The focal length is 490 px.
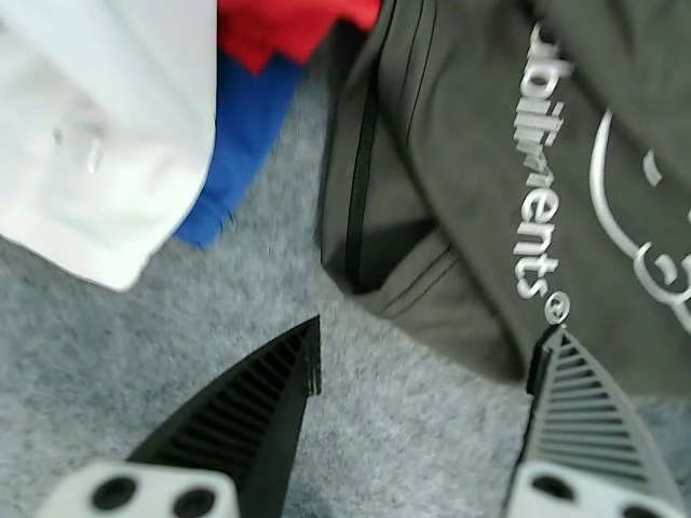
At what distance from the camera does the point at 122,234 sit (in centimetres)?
18.8

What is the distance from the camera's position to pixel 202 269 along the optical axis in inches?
7.96

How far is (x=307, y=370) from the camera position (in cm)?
12.2

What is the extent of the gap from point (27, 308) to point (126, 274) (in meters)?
0.048

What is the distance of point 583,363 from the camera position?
0.107m

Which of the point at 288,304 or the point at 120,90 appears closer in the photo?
the point at 120,90

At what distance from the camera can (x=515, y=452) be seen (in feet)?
0.721

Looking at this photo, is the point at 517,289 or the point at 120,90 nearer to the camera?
the point at 120,90

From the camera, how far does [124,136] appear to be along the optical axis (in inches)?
6.61

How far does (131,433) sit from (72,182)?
0.355 ft

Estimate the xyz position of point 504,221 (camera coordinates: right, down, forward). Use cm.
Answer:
(6.5, -1.2, 19.2)

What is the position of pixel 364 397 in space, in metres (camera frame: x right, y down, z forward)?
(0.012, 0.062, 0.211)

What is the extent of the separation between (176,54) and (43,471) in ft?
0.604

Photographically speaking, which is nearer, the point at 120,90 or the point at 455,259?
the point at 120,90

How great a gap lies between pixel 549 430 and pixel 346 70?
15.1 cm

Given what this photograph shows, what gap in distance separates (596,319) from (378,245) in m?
0.095

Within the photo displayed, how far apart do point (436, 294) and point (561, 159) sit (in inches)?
2.82

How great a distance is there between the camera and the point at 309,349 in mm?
124

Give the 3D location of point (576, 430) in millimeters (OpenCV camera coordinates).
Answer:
(42, 31, 87)

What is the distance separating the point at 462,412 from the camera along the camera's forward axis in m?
0.213

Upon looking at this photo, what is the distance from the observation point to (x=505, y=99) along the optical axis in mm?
189
